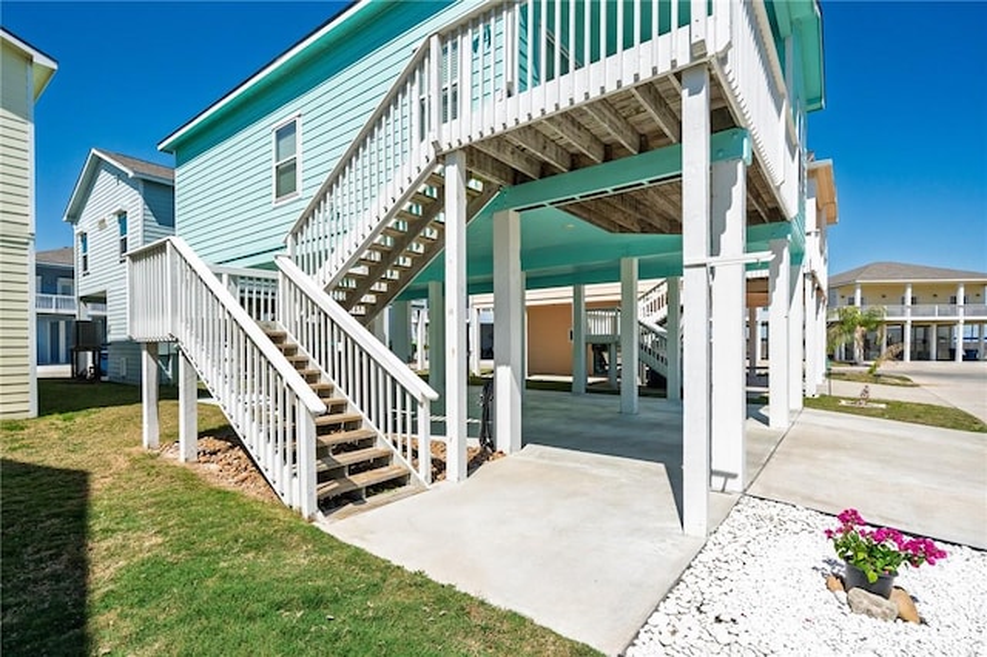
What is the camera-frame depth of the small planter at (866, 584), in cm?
259.7
